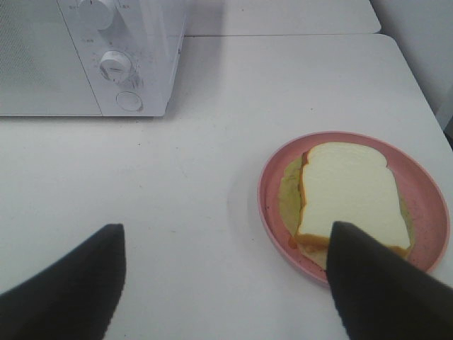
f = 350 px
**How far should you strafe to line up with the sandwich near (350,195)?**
0.136 m to the right

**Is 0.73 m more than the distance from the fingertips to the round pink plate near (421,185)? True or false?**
True

